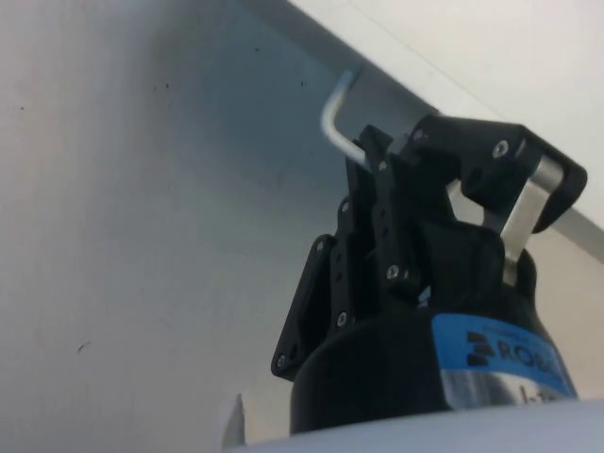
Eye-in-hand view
[request] Can you tell how far the spot at 43,197 is from the camera?
[reply] 513 millimeters.
[request] Tell me how far into the scene the spot at 20,210 sits, measured from the camera.
[reply] 514 millimeters.
[request] Find the real distance, not the image one, between the spot at 578,347 and the spot at 197,310.
[reply] 372 millimeters.
[request] Could you estimate how far the spot at 236,101 is from the camera?
[reply] 506 millimeters.
[request] Find the distance between the spot at 197,310 and the camera.
[reply] 540 millimeters.
[request] Give me the range from the camera to the spot at 176,379.
[reply] 552 millimeters.
